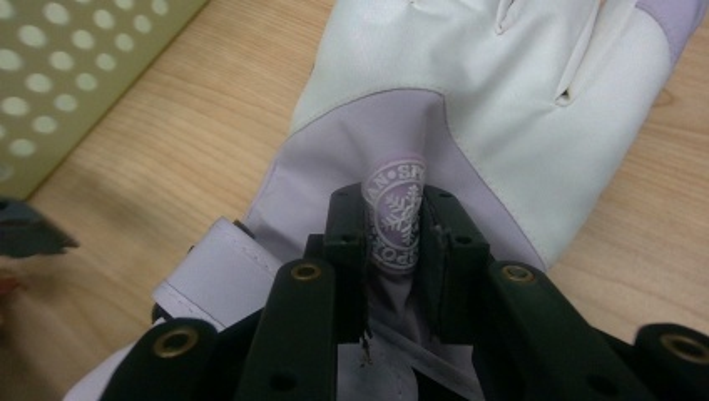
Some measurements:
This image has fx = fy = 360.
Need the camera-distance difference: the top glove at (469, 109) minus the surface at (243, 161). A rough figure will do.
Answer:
Approx. -3in.
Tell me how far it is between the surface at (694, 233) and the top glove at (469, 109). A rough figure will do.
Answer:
Approx. 5in.
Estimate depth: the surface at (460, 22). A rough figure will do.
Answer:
Approx. 4in.
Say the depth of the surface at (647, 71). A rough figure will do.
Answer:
Approx. 4in.
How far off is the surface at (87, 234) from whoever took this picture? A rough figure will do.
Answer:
Approx. 7in.
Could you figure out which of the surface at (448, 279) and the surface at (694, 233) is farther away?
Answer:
The surface at (694, 233).
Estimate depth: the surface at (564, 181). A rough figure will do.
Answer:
Approx. 5in.
